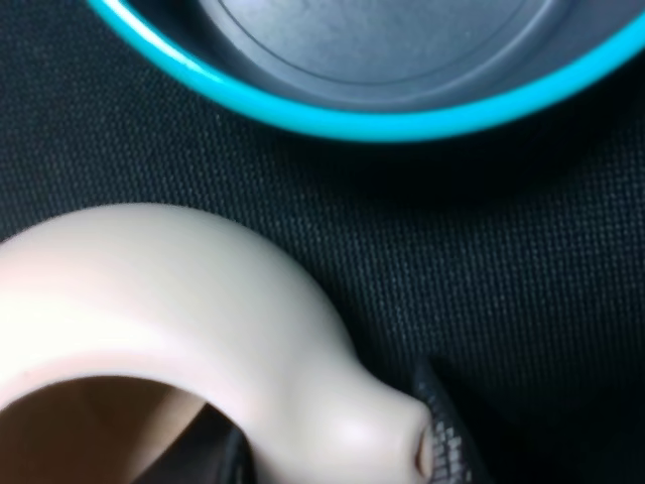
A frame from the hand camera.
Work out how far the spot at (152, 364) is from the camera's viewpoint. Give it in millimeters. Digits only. 89
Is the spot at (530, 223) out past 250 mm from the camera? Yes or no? no
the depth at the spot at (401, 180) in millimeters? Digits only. 156
